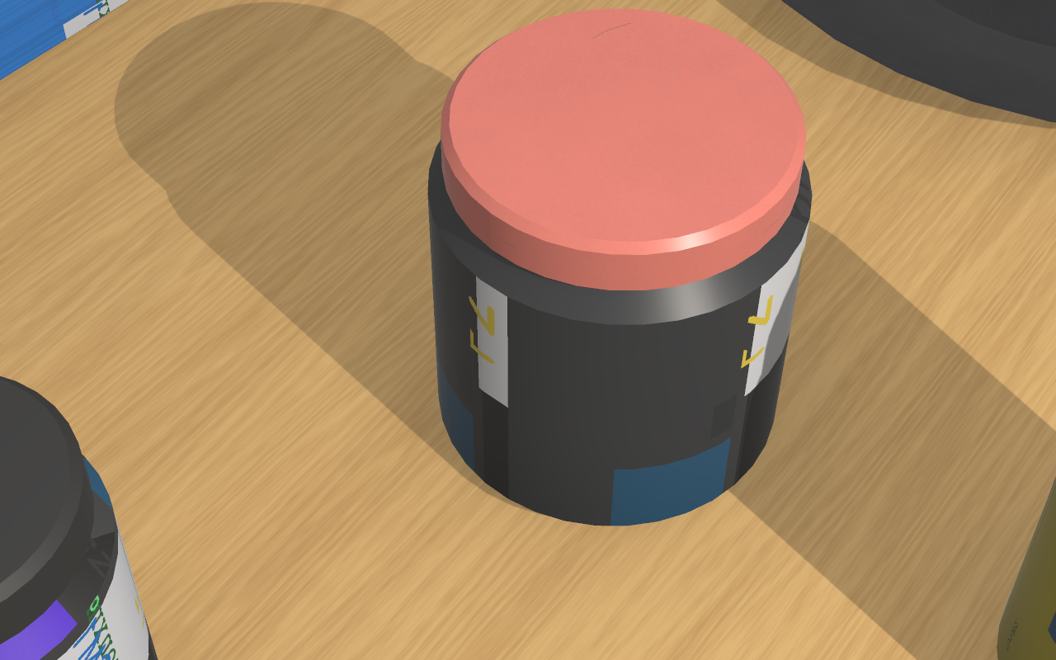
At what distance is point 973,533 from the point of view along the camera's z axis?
436 millimetres

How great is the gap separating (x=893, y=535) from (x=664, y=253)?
11.7 cm

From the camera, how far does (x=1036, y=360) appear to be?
47.4 cm

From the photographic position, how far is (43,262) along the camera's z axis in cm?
49.7

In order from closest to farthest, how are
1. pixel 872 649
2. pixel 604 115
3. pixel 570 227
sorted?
pixel 570 227, pixel 604 115, pixel 872 649

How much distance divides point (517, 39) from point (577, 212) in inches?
2.33

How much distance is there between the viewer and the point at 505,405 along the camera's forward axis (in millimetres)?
408

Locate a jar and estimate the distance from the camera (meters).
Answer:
[615,261], 0.364 meters

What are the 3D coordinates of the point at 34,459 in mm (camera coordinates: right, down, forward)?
(-91, 24, 319)

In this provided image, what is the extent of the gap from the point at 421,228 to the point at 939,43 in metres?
0.18

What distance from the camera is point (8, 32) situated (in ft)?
1.78

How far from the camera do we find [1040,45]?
557 mm

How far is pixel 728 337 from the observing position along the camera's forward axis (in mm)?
387

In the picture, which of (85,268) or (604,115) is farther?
(85,268)

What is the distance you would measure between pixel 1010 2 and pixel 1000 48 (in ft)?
0.10

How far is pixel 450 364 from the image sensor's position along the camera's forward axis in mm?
422

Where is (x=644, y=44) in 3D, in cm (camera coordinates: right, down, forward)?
(2.7, -6.7, 40.6)

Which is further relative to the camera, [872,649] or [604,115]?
[872,649]
